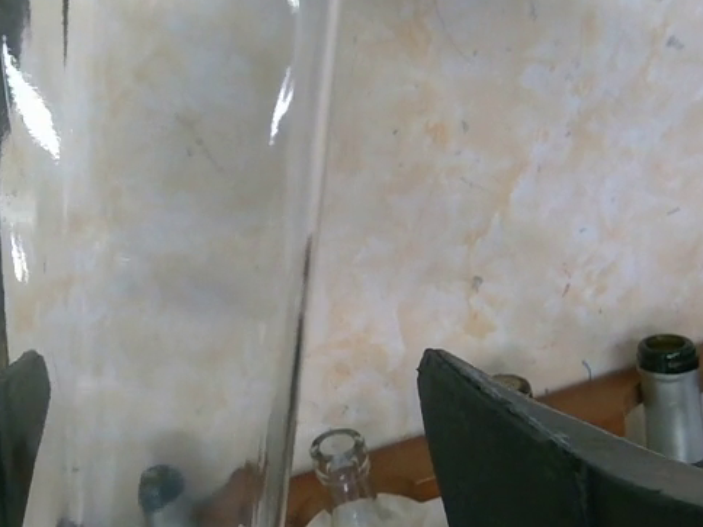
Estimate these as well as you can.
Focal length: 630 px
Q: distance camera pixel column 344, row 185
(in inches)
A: 12.6 in.
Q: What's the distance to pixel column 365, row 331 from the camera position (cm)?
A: 35.0 cm.
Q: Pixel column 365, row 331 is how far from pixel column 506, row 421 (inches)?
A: 9.5 in.
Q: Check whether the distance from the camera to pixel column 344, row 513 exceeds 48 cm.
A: No.
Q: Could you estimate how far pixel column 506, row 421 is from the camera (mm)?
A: 109 mm.
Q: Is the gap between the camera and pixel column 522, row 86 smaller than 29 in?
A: Yes.
